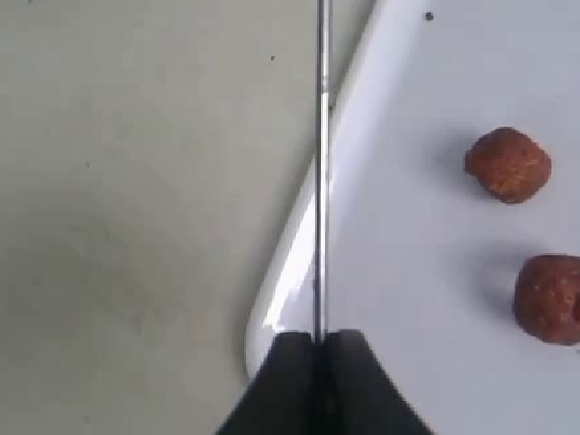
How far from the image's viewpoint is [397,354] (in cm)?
22.7

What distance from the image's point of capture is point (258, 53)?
0.996 ft

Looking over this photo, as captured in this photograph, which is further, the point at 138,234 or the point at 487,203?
the point at 138,234

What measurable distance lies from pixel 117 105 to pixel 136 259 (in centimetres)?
8.9

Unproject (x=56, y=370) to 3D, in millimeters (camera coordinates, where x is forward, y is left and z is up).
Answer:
(319, 111, -73)

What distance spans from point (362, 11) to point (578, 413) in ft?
0.579

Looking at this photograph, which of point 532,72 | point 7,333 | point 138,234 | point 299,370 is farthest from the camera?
point 7,333

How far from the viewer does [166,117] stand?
0.326 m

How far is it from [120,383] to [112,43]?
18.5 cm

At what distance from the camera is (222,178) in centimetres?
29.6

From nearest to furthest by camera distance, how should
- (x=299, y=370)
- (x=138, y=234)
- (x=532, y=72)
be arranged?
(x=299, y=370), (x=532, y=72), (x=138, y=234)

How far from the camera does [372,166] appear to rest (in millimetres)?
253

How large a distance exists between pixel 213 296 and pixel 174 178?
0.212 ft

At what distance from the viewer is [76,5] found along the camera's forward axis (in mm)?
392

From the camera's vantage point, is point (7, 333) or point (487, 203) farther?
point (7, 333)

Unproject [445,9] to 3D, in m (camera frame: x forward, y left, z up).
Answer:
(0.254, -0.061, 0.082)

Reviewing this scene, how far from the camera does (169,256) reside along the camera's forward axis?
300 mm

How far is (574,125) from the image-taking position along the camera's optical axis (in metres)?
0.215

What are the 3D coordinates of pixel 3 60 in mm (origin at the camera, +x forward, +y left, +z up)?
(418, 180, 99)

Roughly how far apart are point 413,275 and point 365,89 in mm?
78

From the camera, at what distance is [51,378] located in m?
0.319
